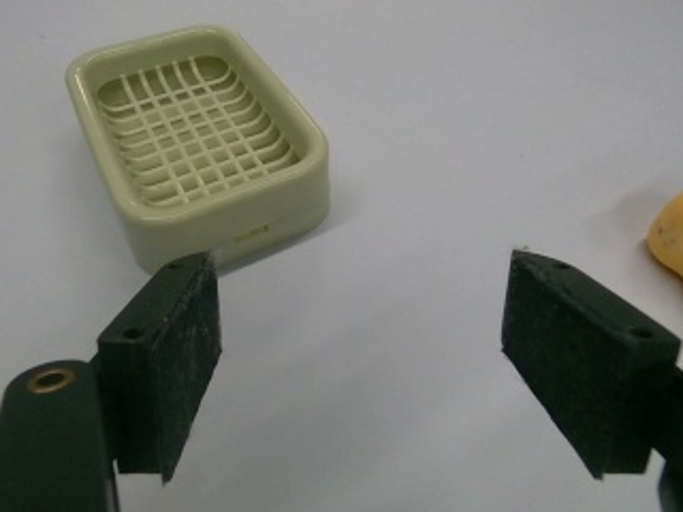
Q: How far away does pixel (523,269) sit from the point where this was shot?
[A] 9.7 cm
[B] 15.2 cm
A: [A]
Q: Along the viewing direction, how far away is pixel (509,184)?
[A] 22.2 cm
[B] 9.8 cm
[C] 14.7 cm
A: [A]
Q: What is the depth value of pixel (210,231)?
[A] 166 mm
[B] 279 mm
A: [A]
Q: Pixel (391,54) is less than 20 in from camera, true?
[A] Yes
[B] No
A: [A]
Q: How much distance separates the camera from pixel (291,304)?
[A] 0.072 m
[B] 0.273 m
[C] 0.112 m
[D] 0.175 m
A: [D]
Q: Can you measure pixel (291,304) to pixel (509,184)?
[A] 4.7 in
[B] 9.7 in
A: [A]
